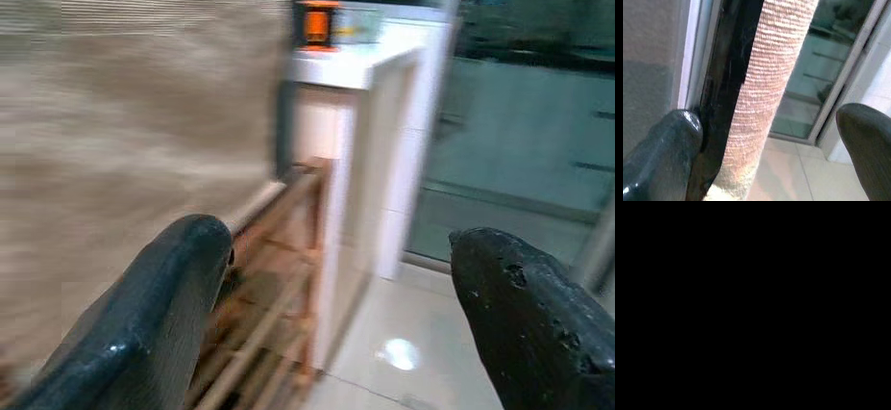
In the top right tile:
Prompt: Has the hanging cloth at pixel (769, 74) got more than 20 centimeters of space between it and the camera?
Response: No.

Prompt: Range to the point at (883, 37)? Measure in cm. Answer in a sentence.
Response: The point at (883, 37) lies at roughly 108.1 centimeters from the camera.

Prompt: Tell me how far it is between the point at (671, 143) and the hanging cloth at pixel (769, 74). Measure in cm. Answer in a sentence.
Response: Measured point to point, the point at (671, 143) and the hanging cloth at pixel (769, 74) are 4.7 centimeters apart.

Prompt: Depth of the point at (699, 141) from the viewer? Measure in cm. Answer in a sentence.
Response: The z-distance from the camera to the point at (699, 141) is 9.2 centimeters.

